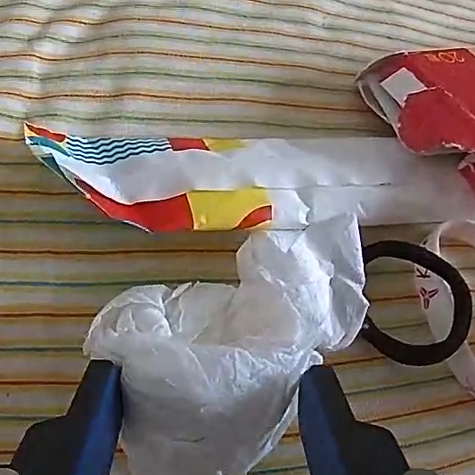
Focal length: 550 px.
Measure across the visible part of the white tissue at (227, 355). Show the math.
True span: about 4.2 cm
Endpoints: (194, 283), (271, 450)
Span in pixels = sqrt((271 - 194)^2 + (450 - 283)^2) = 184 px
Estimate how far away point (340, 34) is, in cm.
21.1
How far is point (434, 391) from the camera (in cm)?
15.2
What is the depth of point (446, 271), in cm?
15.1
